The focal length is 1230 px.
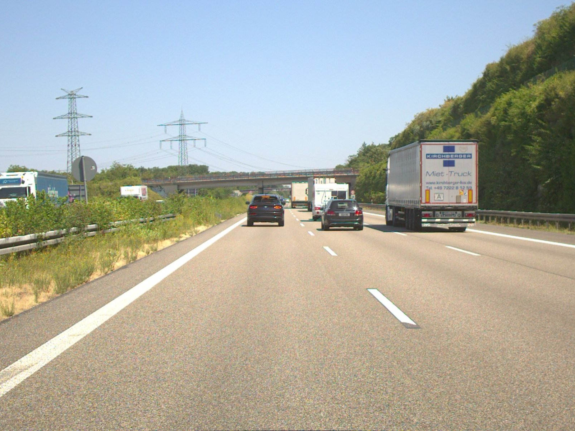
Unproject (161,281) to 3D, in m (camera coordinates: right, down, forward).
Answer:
(-2.23, 1.17, 21.84)

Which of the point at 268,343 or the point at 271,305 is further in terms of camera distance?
the point at 271,305

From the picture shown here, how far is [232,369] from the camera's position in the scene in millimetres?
10979

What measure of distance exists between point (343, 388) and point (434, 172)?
42.9 metres

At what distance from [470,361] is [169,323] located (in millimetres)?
4634

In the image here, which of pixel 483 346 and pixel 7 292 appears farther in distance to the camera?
pixel 7 292

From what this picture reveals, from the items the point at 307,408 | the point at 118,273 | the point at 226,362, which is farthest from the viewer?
the point at 118,273

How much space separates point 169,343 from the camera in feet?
42.2

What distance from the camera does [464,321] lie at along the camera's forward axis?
15229mm

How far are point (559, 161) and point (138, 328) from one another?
58.0m

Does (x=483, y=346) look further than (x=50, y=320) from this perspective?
No

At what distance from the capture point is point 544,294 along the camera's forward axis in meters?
19.2

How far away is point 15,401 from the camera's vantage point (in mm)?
9168

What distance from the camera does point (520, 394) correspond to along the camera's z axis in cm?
959

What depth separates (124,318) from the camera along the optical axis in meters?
15.5

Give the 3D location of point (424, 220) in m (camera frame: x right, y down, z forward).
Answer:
(6.33, 0.22, 56.78)

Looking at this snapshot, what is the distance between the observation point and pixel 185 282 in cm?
2191

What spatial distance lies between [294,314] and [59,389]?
6604mm

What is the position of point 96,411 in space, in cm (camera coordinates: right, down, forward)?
(-136, 139, 879)

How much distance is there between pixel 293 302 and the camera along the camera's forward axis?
17.7 metres

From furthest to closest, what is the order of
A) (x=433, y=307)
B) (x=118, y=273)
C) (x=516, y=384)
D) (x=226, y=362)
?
(x=118, y=273)
(x=433, y=307)
(x=226, y=362)
(x=516, y=384)

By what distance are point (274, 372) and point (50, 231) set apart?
16130 millimetres

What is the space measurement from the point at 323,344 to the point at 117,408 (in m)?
4.28
